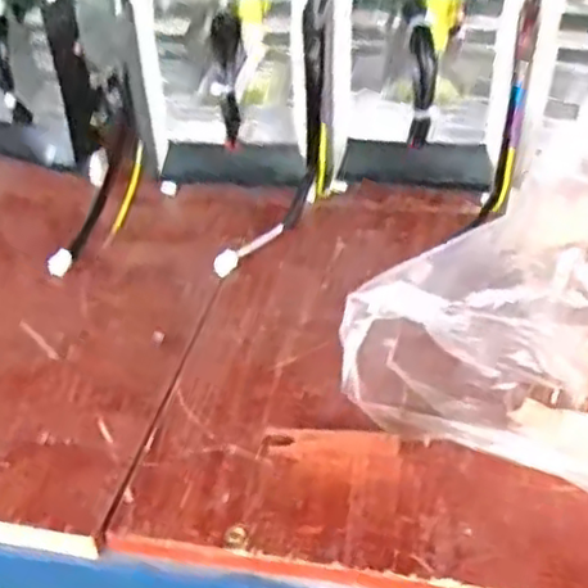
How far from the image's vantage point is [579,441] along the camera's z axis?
15.58 inches

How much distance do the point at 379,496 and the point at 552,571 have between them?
91 millimetres

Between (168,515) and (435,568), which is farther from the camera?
(168,515)

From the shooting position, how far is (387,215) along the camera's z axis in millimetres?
616

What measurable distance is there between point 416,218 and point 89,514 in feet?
1.063

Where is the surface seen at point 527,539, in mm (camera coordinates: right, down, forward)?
(111, 117, 377)

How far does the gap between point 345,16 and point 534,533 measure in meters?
0.372

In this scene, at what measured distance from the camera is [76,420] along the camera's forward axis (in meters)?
0.464

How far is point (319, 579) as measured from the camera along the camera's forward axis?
0.375 m

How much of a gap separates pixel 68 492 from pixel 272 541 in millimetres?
114

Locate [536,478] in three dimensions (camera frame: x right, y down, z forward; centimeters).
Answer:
(12.3, 9.4, 40.6)

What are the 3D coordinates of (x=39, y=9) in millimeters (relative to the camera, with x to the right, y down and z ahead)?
(-176, -192, 601)

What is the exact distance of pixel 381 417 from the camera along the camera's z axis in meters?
0.441

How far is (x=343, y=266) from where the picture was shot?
56.8 centimetres

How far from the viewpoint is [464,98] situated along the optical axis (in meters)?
0.605

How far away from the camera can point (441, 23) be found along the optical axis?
2.123 feet

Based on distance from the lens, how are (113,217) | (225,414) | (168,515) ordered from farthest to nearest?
(113,217)
(225,414)
(168,515)

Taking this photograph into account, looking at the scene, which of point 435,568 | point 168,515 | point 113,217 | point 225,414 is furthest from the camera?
point 113,217

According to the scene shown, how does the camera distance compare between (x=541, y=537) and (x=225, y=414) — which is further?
(x=225, y=414)

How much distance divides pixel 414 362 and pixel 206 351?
0.130 m

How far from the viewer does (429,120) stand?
0.593 metres

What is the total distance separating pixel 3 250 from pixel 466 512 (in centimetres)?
42.1

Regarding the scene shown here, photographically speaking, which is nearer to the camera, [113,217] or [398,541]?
[398,541]
